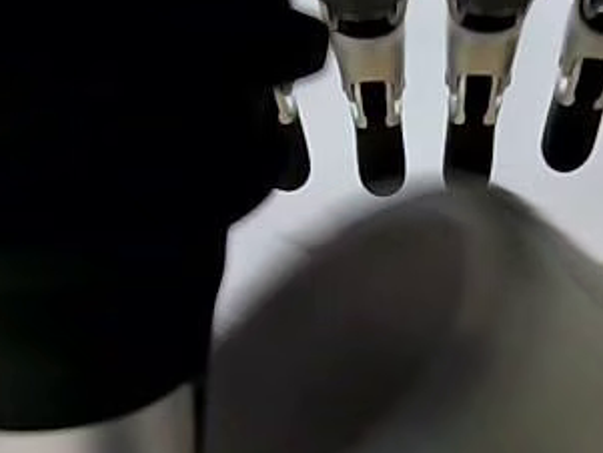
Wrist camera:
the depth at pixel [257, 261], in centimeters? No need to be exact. About 51 cm.
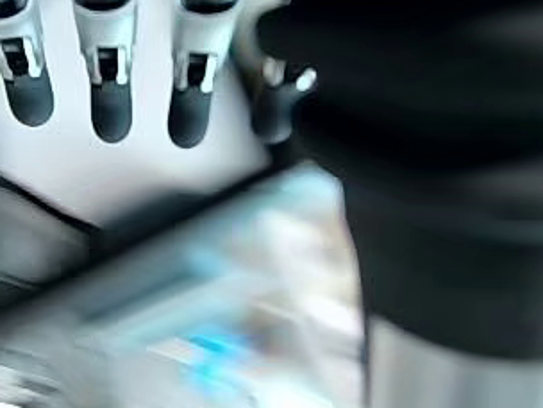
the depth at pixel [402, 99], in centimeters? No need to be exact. About 7 cm.
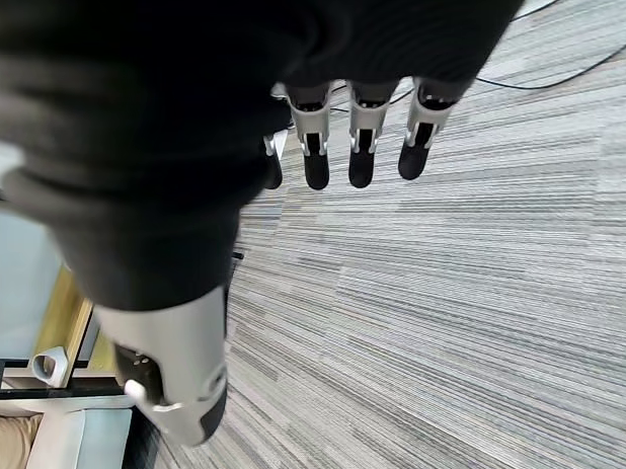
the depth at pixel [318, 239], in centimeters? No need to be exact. About 102 cm.
